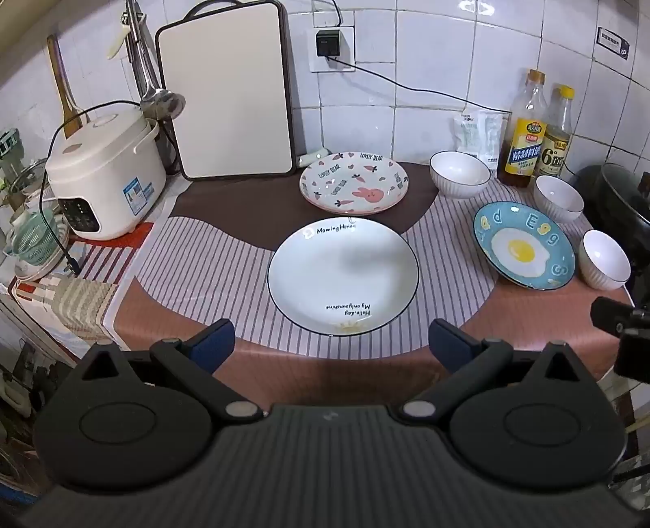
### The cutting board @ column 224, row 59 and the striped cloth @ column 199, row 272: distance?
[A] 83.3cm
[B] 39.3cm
[B] 39.3cm

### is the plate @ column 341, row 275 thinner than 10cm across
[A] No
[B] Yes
[A] No

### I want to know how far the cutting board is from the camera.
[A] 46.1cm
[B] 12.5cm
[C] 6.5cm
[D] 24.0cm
[A] 46.1cm

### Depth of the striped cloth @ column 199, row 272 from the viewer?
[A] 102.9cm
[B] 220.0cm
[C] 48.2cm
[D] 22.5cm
[C] 48.2cm

